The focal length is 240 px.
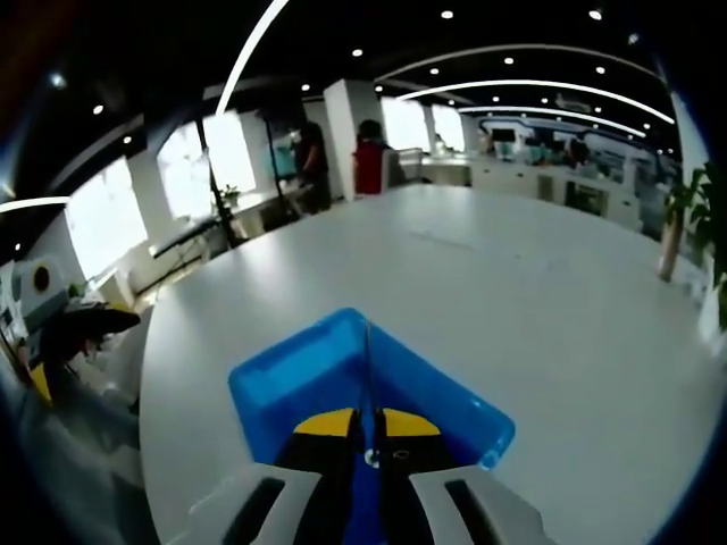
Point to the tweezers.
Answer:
(367, 358)

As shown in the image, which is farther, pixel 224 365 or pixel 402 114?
pixel 402 114

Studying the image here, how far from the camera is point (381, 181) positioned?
1.638 meters

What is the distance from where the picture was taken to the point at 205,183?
643mm

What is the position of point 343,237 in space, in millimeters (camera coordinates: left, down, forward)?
(53, -124, 543)

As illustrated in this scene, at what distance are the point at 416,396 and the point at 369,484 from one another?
74mm

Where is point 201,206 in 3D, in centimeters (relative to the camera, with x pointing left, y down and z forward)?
(62.0, -32.4, 71.1)

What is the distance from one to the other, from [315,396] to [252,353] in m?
0.111

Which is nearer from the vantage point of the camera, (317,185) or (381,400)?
(381,400)

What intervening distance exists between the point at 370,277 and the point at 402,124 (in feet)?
17.324

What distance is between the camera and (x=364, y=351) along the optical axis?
213 mm

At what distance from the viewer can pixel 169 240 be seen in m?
0.623

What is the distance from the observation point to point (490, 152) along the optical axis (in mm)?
4054

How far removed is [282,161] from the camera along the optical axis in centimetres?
169.5

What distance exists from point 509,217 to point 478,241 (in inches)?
8.44

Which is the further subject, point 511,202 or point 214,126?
point 214,126

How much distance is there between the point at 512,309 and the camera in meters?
0.249

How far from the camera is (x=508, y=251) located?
1.225ft
